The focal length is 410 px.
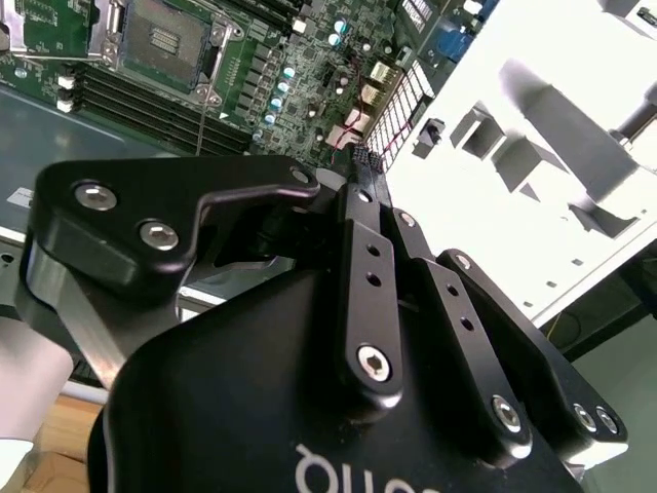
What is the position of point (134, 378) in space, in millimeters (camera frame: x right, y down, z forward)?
(-27, 19, 58)

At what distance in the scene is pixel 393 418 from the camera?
72 mm

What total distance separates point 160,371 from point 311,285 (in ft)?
0.130

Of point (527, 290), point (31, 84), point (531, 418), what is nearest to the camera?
point (531, 418)

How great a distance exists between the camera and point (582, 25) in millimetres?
299

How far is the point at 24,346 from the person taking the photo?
387 millimetres

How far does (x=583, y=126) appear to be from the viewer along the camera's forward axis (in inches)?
10.99

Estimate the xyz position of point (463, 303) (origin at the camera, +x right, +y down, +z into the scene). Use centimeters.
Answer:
(3.4, 1.5, 10.2)

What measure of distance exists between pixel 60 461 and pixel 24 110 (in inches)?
45.52

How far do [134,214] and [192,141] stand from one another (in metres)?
0.299

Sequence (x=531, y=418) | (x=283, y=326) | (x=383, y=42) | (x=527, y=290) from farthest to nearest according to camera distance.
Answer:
(x=527, y=290), (x=383, y=42), (x=531, y=418), (x=283, y=326)

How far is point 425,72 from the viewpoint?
24.0cm

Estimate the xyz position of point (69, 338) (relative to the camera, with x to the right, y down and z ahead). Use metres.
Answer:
(-0.055, 0.020, 0.086)

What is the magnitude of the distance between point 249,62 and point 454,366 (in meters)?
0.292

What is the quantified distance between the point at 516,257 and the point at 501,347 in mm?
383

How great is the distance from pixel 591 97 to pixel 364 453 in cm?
37.6

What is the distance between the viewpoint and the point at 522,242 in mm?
443

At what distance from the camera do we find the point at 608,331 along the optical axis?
174.1 cm

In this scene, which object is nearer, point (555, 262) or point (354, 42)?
point (354, 42)

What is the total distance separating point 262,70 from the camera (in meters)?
0.307

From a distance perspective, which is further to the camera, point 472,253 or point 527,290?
point 527,290

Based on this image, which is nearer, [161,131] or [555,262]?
[161,131]

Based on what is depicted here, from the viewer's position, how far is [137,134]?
1.143 ft
